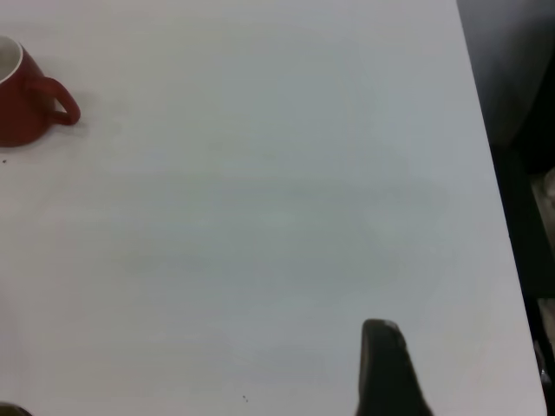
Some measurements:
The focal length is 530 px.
Out of the spot at column 344, row 297 and the spot at column 466, row 141, which one is the farther away?
=> spot at column 466, row 141
